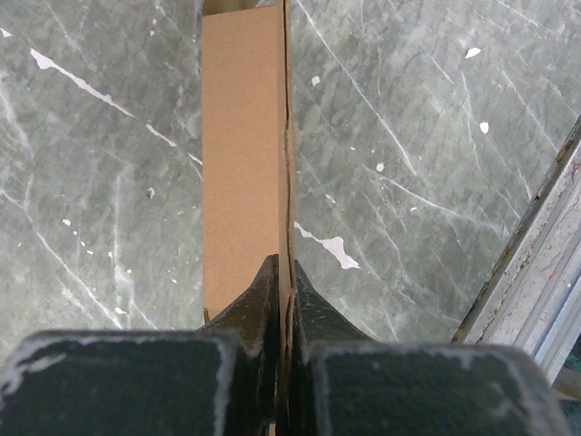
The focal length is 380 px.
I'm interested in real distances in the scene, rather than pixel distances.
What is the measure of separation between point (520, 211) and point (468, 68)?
0.139 m

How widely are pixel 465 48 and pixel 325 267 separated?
0.791 ft

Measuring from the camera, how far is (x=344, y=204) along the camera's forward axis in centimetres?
32.2

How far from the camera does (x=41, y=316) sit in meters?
0.290

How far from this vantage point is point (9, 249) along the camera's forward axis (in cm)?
29.1

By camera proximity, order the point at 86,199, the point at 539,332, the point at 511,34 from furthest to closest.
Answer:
the point at 511,34 → the point at 539,332 → the point at 86,199

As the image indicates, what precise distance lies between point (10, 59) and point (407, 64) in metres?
0.338

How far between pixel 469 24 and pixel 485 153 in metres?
0.123

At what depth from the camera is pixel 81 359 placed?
41mm

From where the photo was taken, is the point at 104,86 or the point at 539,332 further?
the point at 539,332

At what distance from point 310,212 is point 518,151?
202 millimetres

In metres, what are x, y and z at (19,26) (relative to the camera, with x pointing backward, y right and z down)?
(-0.306, -0.224, -0.159)

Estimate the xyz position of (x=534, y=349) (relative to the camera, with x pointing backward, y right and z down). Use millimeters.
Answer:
(-330, 216, 117)

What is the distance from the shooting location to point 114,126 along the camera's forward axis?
0.308m

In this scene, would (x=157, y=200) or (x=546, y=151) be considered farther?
(x=546, y=151)

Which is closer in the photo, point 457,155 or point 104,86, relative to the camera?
point 104,86

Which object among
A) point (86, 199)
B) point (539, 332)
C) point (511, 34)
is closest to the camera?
point (86, 199)

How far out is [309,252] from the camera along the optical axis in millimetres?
316

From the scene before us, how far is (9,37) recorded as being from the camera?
1.000ft

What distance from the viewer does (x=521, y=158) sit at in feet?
1.127

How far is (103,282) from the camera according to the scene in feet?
0.974

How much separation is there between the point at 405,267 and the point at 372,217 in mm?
52

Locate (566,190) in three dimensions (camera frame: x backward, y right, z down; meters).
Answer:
(-0.346, 0.255, -0.026)
